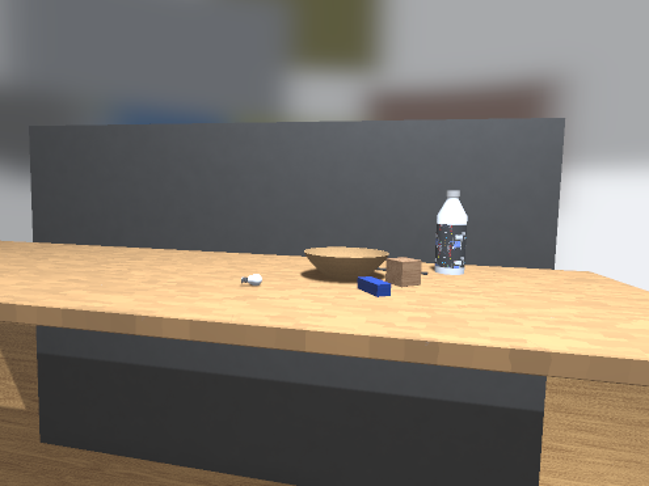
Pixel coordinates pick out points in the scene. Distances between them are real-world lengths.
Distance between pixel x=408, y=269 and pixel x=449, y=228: 195 millimeters
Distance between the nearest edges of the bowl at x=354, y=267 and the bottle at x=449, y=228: 137 millimeters
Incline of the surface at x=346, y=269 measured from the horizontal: 46 deg
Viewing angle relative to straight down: 84 deg
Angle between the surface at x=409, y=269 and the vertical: 1 deg
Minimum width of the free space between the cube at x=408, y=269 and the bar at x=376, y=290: 55 millimeters
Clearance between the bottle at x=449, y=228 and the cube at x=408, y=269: 136 millimeters
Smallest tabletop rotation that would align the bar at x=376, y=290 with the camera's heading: 24 deg
